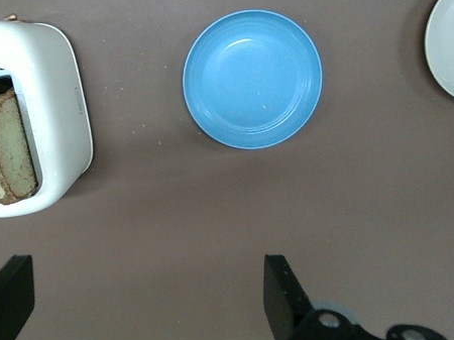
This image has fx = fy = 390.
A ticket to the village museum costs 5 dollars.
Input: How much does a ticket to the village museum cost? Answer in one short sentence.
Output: A ticket costs 5 dollars.
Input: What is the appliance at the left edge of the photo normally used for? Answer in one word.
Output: Toasting
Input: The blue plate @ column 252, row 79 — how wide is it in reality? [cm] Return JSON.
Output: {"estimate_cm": 20.0}
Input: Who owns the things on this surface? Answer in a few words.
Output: The photo can't tell.
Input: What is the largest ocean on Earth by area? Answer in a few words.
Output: The Pacific Ocean
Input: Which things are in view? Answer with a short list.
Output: Toaster, bread, blue plate, white dish, black gripper
